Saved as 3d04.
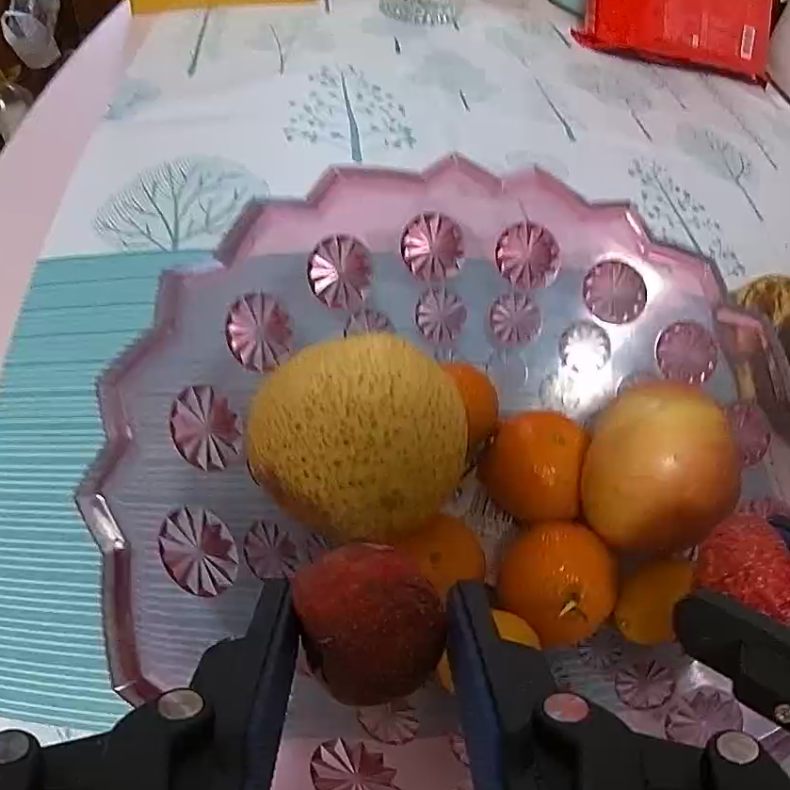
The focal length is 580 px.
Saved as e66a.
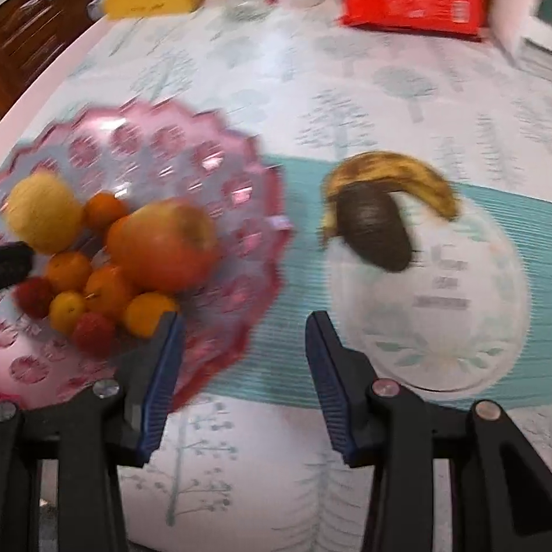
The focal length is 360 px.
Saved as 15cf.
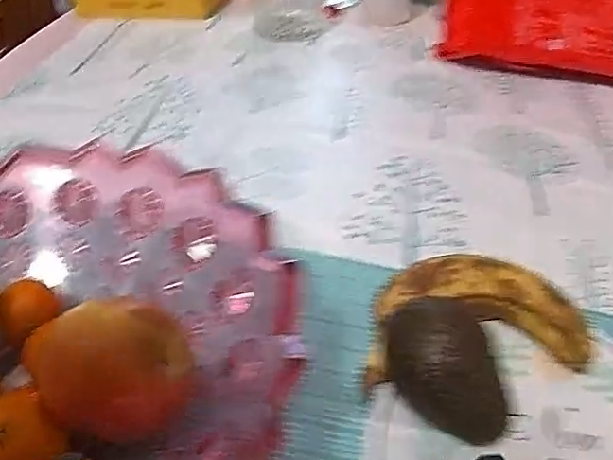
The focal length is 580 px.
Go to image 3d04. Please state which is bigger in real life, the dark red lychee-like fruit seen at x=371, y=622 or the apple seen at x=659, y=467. The apple.
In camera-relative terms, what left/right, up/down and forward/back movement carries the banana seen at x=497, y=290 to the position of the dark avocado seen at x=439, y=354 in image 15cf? Left by 51 millimeters, then down by 32 millimeters, then back by 56 millimeters.
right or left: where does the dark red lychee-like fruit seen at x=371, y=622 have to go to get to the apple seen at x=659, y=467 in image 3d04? Right.
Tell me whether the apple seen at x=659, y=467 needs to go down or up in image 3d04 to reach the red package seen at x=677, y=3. Up.
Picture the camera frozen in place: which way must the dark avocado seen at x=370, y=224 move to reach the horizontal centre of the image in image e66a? Left.
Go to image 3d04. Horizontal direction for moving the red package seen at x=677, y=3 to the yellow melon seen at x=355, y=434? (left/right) Left.
